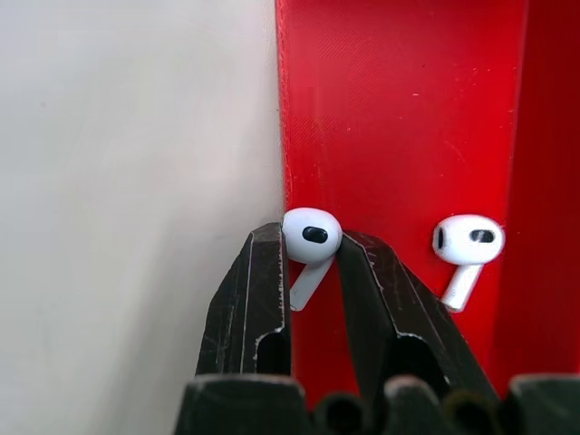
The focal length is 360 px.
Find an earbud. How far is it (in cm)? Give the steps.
Location: (468, 240)
Edges: (433, 240), (480, 270)
Apparent size = sqrt((480 - 433)**2 + (270 - 240)**2) = 56 px
True size ~ 1.7 cm
Distance = focal length * true size / apparent size = 360 * 1.7 / 56 = 10.9 cm
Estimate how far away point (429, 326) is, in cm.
6.3
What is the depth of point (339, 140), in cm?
10.5
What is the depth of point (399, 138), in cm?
10.6
